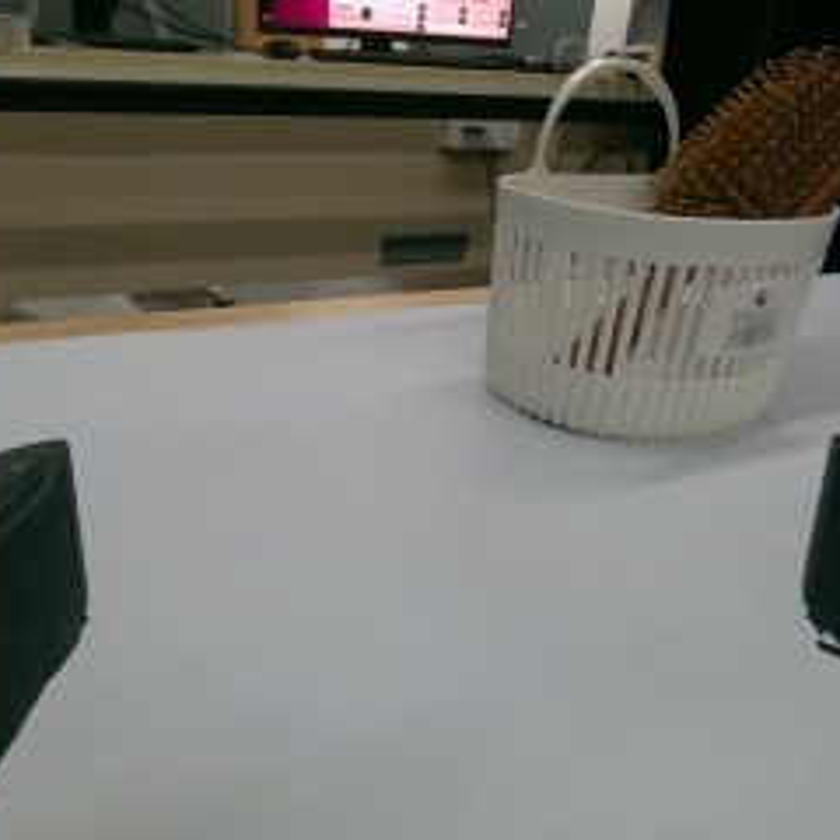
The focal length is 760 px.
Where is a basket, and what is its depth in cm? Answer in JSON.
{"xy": [645, 302], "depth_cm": 31.4}
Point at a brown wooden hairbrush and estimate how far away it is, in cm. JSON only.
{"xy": [785, 145], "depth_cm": 35.7}
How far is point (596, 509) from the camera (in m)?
0.29
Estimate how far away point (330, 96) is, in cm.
113.6
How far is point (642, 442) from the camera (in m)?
0.34
